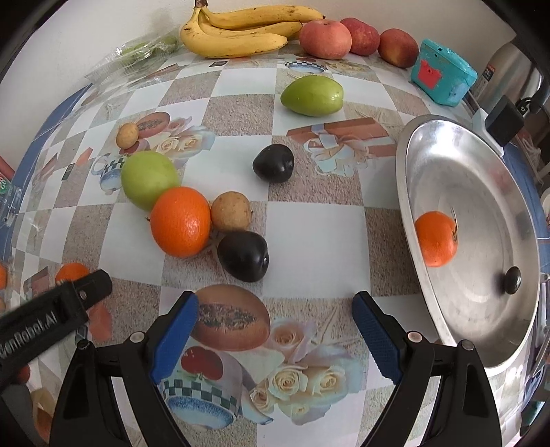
The range from the camera to pixel [188, 192] is 10.3 cm.
The depth offset of pixel [348, 164] relative to pixel [448, 231] is 5.1 cm.
Pixel [432, 261] appears at a camera distance of 10.2 cm.
The camera depth at pixel [270, 321] is 11.2 cm.
Pixel [262, 130] sits 15.7 cm from the camera.
From the lens, pixel [338, 237] is about 12.8 cm away.
